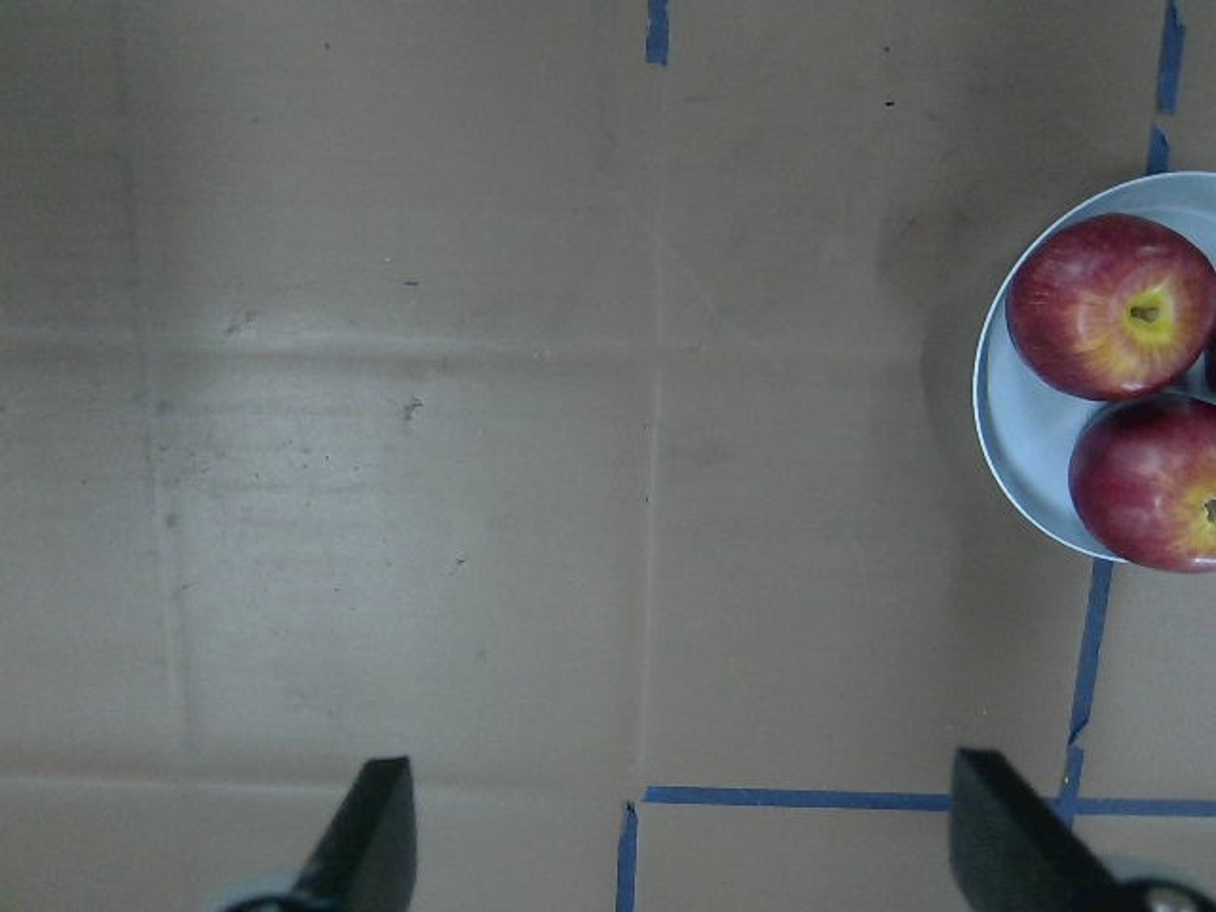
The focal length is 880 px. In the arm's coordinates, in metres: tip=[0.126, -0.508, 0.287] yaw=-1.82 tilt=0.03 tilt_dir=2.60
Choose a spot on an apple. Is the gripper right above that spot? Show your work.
Apple: pixel (1112, 299)
Going straight down, the gripper lands at: (644, 498)
Offset right in the picture ≈ 0.189 m
Offset up in the picture ≈ 0.092 m
Picture right, in the arm's axes = (cos(yaw), sin(yaw)) = (cos(-1.82), sin(-1.82)) = (-0.247, -0.969)
Picture up, in the arm's axes = (-sin(yaw), cos(yaw)) = (0.969, -0.247)
Move = offset right · picture right + offset up · picture up = 0.189 · (-0.247, -0.969) + 0.092 · (0.969, -0.247) = (0.042, -0.206) m
Target = tip + move = (0.126, -0.508) + (0.042, -0.206) = (0.168, -0.714) m
Length of the move = √(0.042² + (-0.206)²) = 0.210 m
Lined up (within 0.02 m)? 0.210 ≥ 0.02, so no
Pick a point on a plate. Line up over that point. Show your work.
Plate: pixel (1028, 422)
Going straight down, the gripper lands at: (644, 498)
Offset right in the picture ≈ 0.187 m
Offset up in the picture ≈ 0.035 m
Picture right, in the arm's axes = (cos(yaw), sin(yaw)) = (cos(-1.82), sin(-1.82)) = (-0.247, -0.969)
Picture up, in the arm's axes = (-sin(yaw), cos(yaw)) = (0.969, -0.247)
Move = offset right · picture right + offset up · picture up = 0.187 · (-0.247, -0.969) + 0.035 · (0.969, -0.247) = (-0.012, -0.190) m
Target = tip + move = (0.126, -0.508) + (-0.012, -0.190) = (0.114, -0.698) m
Length of the move = √((-0.012)² + (-0.190)²) = 0.190 m
Lined up to begin with (within 0.02 m)? 0.190 ≥ 0.02, so no
